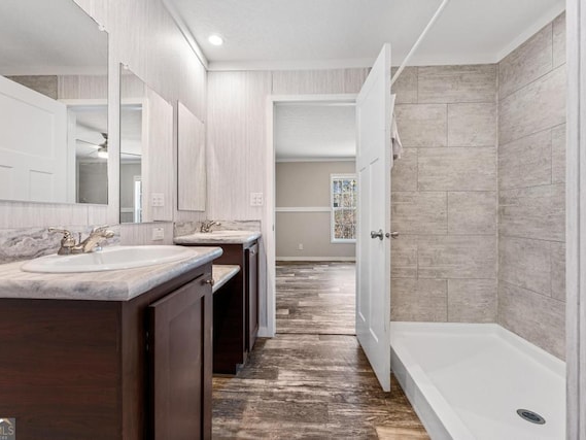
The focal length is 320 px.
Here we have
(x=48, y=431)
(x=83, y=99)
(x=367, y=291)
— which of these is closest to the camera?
(x=48, y=431)

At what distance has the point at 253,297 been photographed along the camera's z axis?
244 cm

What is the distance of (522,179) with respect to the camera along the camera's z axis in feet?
7.95

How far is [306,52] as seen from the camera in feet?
8.65

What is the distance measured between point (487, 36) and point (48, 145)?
116 inches

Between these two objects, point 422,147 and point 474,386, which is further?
point 422,147

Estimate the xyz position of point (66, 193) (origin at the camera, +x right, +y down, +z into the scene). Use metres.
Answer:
(-0.88, -0.10, 1.19)

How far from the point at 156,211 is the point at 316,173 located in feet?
19.8

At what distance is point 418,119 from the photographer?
2.73 m

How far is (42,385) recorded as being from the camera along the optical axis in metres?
0.71

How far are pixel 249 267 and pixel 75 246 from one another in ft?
4.13

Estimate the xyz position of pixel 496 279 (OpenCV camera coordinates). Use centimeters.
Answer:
(169, 50, 272)

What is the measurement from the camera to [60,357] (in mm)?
711

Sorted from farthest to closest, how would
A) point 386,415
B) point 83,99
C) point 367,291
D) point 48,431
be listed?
point 367,291 > point 386,415 > point 83,99 > point 48,431

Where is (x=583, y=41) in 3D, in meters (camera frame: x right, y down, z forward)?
(0.55, -0.34, 0.63)

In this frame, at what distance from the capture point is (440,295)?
8.99ft

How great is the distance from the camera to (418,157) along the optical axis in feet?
8.94

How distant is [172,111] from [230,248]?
1.00 meters

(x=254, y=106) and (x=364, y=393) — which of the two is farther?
(x=254, y=106)

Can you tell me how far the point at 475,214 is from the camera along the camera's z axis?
8.90 ft

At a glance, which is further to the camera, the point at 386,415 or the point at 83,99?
the point at 386,415

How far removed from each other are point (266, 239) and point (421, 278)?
1.37m

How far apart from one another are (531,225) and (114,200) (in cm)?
269
